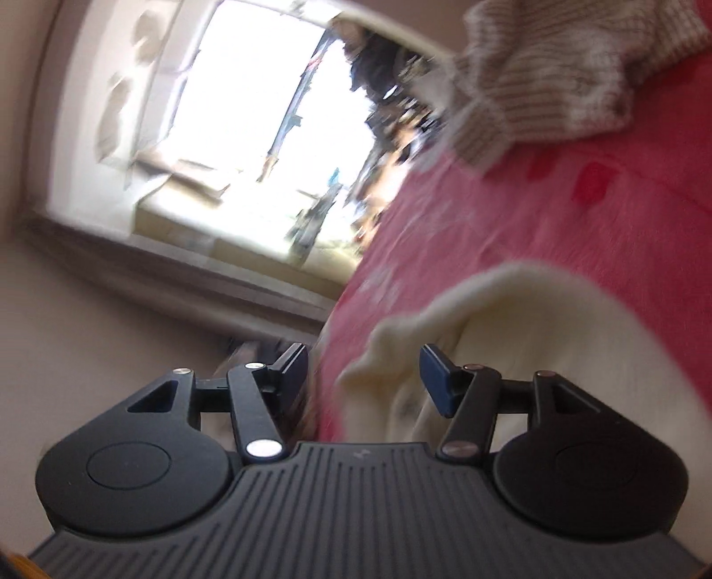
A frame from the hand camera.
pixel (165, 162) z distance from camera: 231 centimetres
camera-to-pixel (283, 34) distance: 239 centimetres
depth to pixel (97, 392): 121 centimetres
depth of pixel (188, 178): 228 centimetres
